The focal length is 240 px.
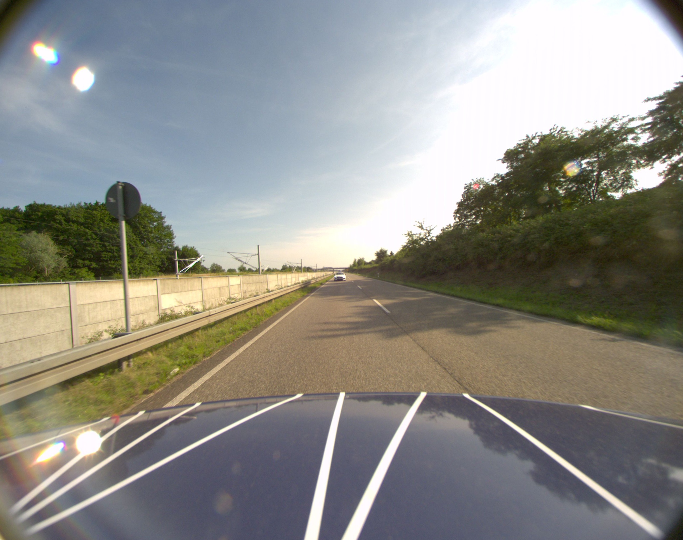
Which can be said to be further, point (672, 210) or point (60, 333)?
point (60, 333)

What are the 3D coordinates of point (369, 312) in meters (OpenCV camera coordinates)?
(1.08, 1.58, 9.55)

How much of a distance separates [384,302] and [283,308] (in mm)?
4961

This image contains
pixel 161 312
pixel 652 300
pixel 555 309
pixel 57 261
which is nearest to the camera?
pixel 652 300

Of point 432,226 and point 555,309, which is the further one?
point 432,226

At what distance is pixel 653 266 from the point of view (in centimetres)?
922

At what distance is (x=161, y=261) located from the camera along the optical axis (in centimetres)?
7215

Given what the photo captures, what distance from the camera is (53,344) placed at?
9.97 m

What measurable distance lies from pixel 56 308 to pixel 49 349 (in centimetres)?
168

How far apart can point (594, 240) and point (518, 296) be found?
4.17 metres

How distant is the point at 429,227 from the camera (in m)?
33.9

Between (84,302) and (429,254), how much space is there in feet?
94.9

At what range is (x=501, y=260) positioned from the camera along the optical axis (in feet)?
56.0

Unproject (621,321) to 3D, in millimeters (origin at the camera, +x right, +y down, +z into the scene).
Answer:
(8090, 1422, 6972)

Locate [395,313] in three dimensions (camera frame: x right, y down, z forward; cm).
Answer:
(199, 156, 911)

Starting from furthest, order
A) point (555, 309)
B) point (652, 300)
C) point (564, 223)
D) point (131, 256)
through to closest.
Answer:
1. point (131, 256)
2. point (564, 223)
3. point (555, 309)
4. point (652, 300)

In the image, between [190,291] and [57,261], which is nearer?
[190,291]

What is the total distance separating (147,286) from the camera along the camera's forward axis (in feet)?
49.1

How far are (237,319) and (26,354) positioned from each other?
8.93m

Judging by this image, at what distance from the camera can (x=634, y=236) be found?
31.4ft

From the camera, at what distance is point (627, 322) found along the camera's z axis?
6.83 metres

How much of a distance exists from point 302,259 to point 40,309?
218 feet

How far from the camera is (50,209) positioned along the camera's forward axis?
60.8 meters
